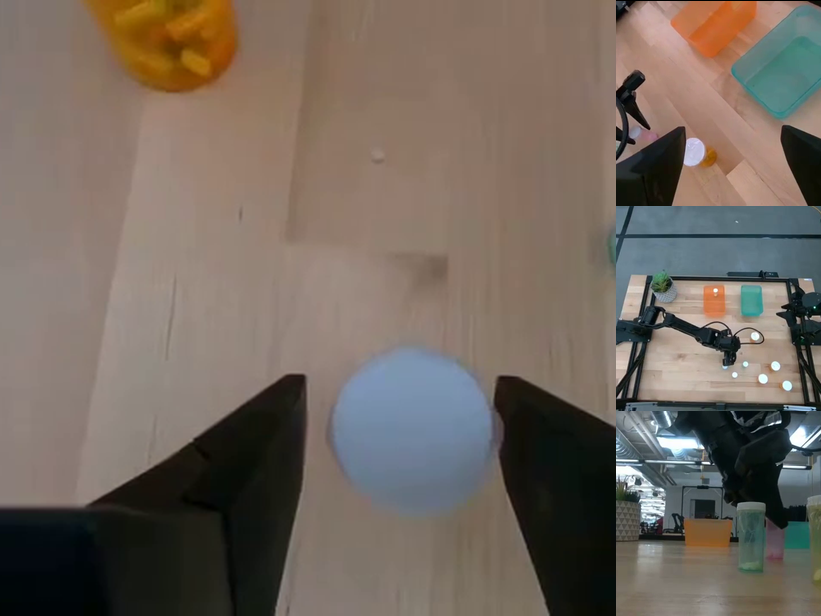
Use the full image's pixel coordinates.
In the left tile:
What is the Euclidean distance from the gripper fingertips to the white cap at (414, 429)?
approximately 1.2 cm
